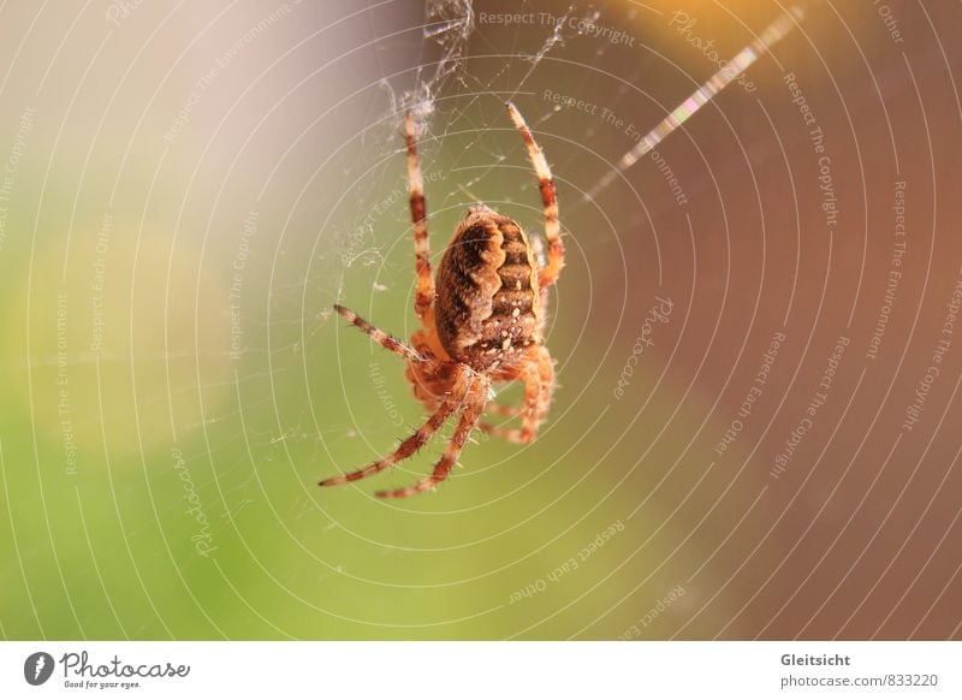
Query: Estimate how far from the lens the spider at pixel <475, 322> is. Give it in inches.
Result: 3.0 in
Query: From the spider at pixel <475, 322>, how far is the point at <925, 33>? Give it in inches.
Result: 1.9 in
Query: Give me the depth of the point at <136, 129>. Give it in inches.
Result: 3.5 in
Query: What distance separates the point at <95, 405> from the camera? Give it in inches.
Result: 3.4 in
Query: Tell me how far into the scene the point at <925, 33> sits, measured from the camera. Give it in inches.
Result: 3.6 in
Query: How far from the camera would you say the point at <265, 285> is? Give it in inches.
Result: 3.6 in
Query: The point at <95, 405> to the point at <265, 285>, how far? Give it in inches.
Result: 0.6 in
